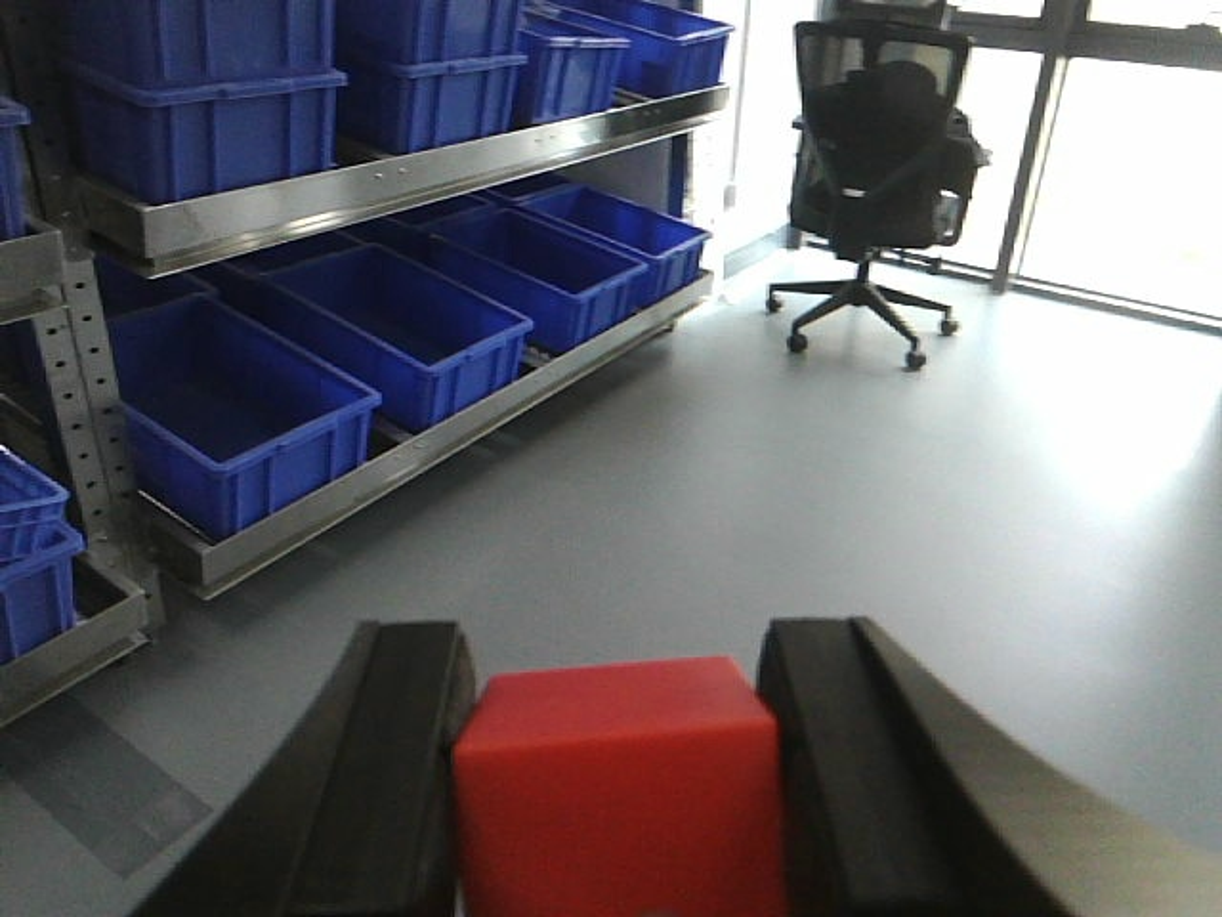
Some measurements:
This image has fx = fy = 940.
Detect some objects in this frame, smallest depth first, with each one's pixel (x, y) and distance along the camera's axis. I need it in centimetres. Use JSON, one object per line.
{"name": "metal shelf rack", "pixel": [48, 281], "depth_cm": 115.9}
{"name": "blue plastic bin", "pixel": [37, 595], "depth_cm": 123.4}
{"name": "blue plastic bin", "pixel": [180, 144], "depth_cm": 124.9}
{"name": "blue plastic bin", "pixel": [390, 107], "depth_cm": 157.2}
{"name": "blue plastic bin", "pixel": [230, 421], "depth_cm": 180.2}
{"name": "blue plastic bin", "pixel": [571, 69], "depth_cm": 194.6}
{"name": "blue plastic bin", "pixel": [434, 346], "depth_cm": 214.3}
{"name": "blue plastic bin", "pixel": [673, 50], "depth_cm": 231.2}
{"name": "blue plastic bin", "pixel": [573, 287], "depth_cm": 251.9}
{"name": "blue plastic bin", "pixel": [671, 249], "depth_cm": 255.2}
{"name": "black office chair", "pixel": [886, 159], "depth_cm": 271.9}

